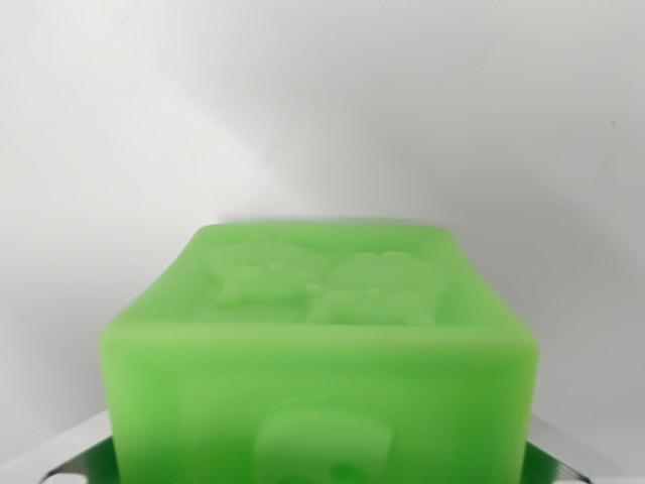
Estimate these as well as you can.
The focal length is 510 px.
Give me the depth of the spot at pixel (573, 346). (in centimetres) No need to be exact.
~13 centimetres.
Depth-wise, which is further back, the spot at pixel (287, 45) or the spot at pixel (378, 357)?
The spot at pixel (287, 45).
The spot at pixel (19, 172) is how far from the camera, in centimetres? No need to be exact.
~12 centimetres.
Judge whether the spot at pixel (272, 73) lies more than 20 centimetres away from the camera. (yes/no)
No.
Distance of the spot at pixel (144, 174) from camera < 7 centimetres? (yes/no)
No.
